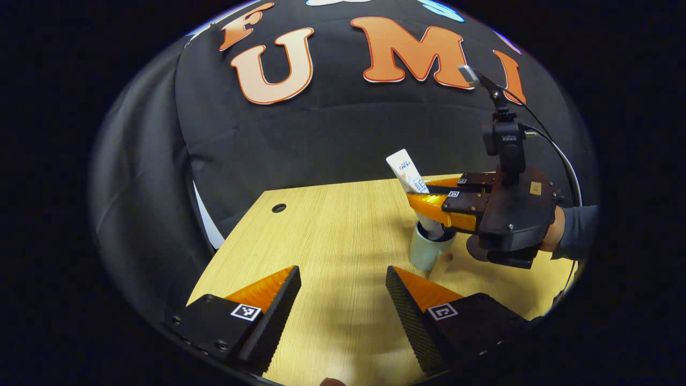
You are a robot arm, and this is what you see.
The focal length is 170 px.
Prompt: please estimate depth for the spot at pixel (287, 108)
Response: 0.485 m.

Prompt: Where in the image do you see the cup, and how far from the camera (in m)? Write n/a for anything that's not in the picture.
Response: (429, 247), 0.257 m

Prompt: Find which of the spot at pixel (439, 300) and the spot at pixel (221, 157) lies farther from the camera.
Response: The spot at pixel (221, 157).

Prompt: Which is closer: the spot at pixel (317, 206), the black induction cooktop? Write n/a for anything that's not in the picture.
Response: n/a

